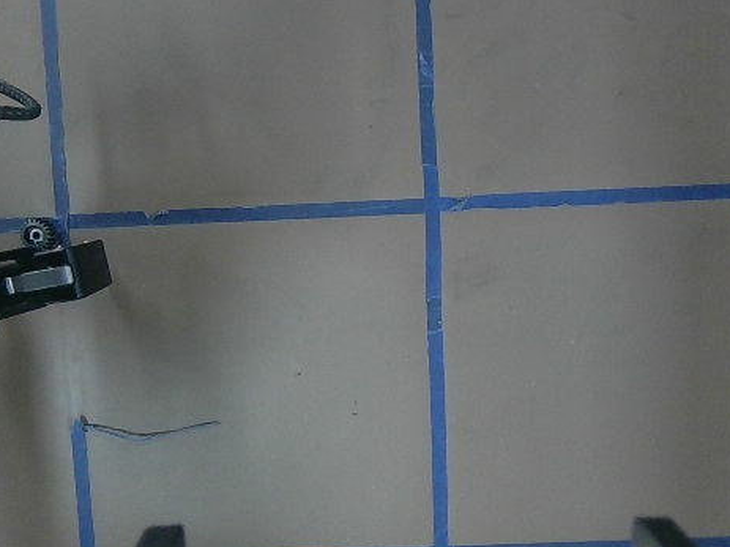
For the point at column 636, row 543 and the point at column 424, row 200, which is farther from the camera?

point at column 424, row 200

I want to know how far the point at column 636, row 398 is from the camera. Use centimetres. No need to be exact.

50

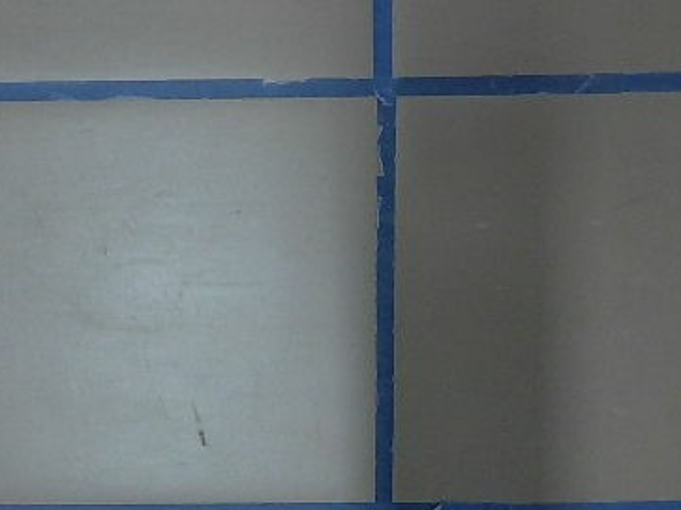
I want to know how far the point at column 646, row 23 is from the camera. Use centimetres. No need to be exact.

44

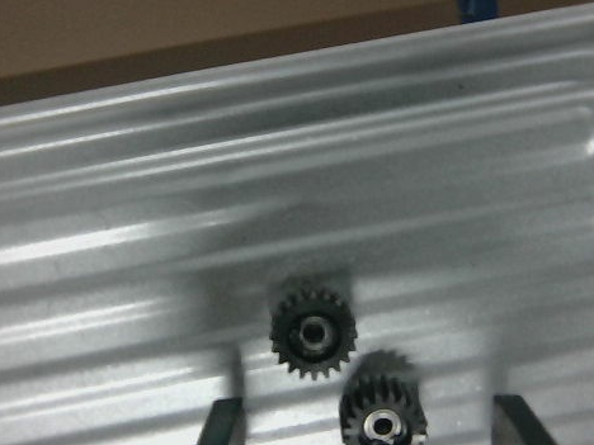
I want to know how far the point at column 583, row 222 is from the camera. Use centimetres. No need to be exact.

15

